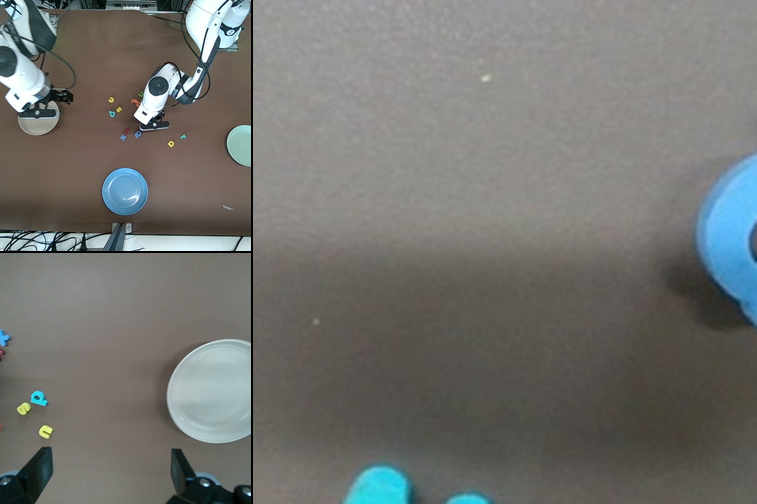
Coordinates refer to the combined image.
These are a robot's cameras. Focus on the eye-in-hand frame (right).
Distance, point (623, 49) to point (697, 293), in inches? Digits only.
1.5
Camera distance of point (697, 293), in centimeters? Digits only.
15.4
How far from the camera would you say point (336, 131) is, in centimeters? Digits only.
14.8
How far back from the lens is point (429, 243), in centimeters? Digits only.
15.1
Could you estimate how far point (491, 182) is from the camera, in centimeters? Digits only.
15.0
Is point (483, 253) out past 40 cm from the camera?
no
